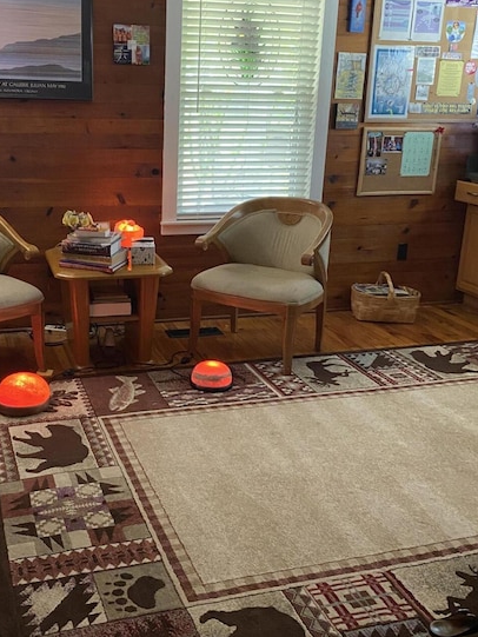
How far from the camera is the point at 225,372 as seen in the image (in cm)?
378

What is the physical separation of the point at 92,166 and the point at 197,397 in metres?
1.52

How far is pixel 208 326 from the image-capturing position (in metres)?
4.73

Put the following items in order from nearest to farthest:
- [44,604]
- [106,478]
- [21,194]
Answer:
[44,604] < [106,478] < [21,194]

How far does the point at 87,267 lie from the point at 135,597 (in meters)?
1.94

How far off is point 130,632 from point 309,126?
3.42 meters

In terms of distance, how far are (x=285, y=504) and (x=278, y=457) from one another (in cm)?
36

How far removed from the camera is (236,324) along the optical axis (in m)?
4.68

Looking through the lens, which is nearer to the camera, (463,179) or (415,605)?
(415,605)

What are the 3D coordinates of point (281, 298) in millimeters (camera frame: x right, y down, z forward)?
(214, -101, 3894)

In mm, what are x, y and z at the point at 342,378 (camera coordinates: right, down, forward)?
(525, 308, 3994)

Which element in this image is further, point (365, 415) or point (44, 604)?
point (365, 415)

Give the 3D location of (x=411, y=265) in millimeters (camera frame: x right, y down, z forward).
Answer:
(1162, -359, 5295)

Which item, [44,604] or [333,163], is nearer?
[44,604]

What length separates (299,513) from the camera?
2.74m

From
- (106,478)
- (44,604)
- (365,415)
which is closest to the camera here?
(44,604)

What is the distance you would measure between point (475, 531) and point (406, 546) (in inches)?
10.9

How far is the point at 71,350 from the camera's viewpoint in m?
4.20

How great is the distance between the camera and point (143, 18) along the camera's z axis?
13.8ft

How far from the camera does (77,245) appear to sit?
3841 mm

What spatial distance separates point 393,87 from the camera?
15.9 ft

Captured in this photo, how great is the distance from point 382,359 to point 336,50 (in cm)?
189

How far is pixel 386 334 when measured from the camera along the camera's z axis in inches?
186
